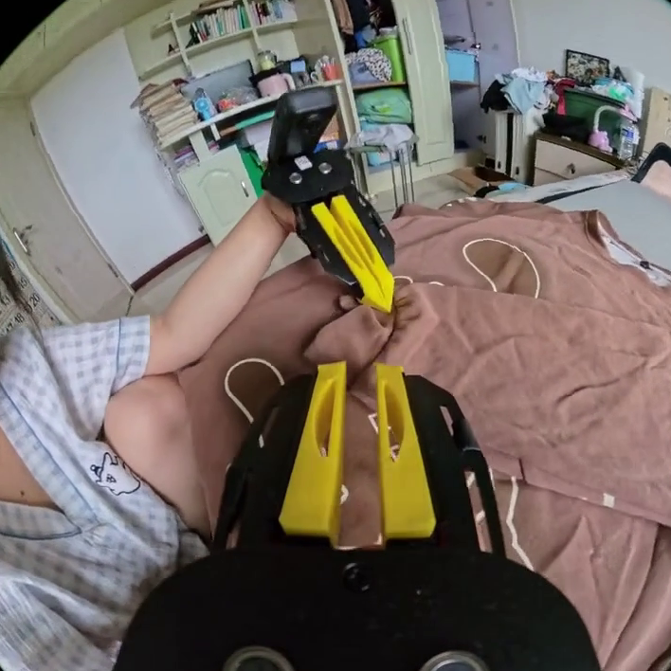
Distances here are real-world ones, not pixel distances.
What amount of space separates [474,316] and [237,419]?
247mm

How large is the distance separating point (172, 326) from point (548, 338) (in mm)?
385

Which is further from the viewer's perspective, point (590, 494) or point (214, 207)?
point (214, 207)

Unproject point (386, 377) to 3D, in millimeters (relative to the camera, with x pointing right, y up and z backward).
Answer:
(21, -17, -107)

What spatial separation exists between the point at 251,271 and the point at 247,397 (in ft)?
0.45

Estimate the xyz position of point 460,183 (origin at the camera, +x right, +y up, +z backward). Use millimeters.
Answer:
(801, 1054, -1542)

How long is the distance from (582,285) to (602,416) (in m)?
0.18

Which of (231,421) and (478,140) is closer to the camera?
(231,421)

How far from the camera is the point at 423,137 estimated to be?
1.68 metres

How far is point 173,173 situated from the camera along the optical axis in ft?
4.89

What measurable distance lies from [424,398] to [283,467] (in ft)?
0.18

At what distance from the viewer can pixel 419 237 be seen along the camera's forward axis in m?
0.36

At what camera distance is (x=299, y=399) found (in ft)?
0.32

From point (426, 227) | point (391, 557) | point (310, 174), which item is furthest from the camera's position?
point (426, 227)

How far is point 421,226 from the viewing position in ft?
1.23

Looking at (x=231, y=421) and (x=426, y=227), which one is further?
(x=426, y=227)

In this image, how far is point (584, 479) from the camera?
0.375 feet

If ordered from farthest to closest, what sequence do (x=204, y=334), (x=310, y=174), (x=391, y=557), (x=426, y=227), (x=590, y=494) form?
(x=426, y=227) > (x=204, y=334) > (x=310, y=174) > (x=590, y=494) > (x=391, y=557)

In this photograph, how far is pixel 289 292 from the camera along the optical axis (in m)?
0.33

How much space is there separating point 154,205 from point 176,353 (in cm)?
216.2

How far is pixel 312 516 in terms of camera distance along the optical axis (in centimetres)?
5.6

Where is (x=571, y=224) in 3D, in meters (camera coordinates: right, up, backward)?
(0.378, 0.202, -0.316)

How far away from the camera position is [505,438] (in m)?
0.16
